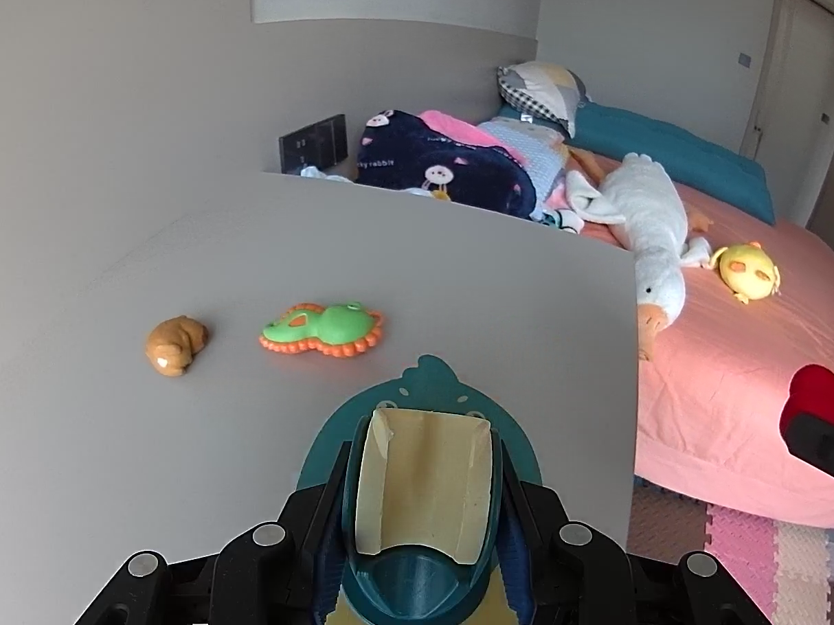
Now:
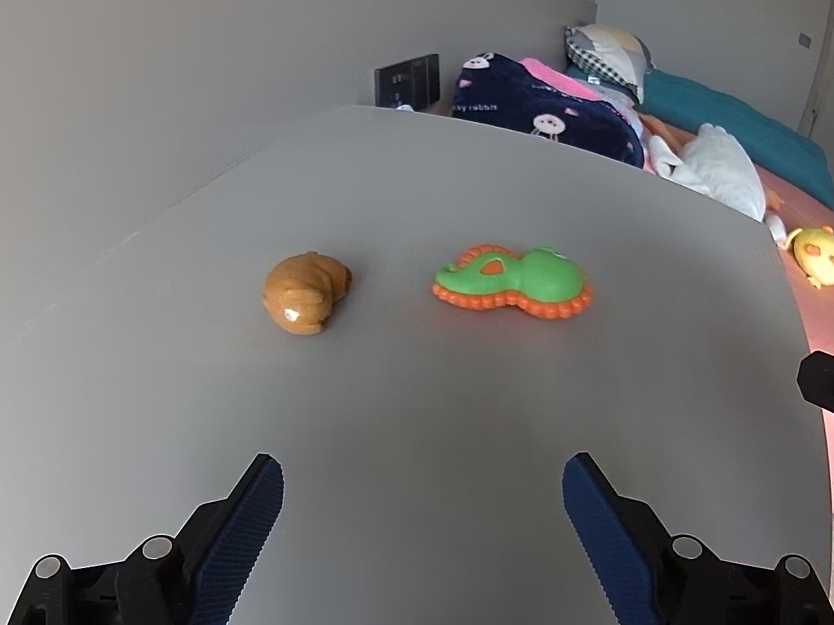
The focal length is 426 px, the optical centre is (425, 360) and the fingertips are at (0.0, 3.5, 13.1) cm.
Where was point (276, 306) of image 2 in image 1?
[153, 356]
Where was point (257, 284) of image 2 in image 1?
[143, 341]
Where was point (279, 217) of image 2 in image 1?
[173, 283]
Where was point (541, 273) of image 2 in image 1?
[332, 322]
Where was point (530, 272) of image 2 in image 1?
[324, 322]
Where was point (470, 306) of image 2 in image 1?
[283, 351]
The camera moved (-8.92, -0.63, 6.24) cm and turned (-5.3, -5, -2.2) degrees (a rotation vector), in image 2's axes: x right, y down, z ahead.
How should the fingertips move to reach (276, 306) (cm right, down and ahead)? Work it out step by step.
Same point in image 1: (153, 356)
Lens distortion: too large to triangulate
Depth ≈ 18.5 cm
Right of the camera ≈ -6.8 cm
Down from the camera ≈ -2.5 cm
Offset = (right, down, depth) - fingertips = (-6.8, -2.5, 18.5) - (0.0, 3.5, 13.1) = (-6.8, -6.0, 5.4) cm
Between the fingers? no
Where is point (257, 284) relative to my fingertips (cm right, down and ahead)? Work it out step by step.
Same point in image 1: (143, 341)
Lens distortion: too large to triangulate
Depth ≈ 22.5 cm
Right of the camera ≈ -9.5 cm
Down from the camera ≈ -4.3 cm
Offset = (right, down, depth) - fingertips = (-9.5, -4.3, 22.5) - (0.0, 3.5, 13.1) = (-9.5, -7.8, 9.4) cm
Between the fingers? no
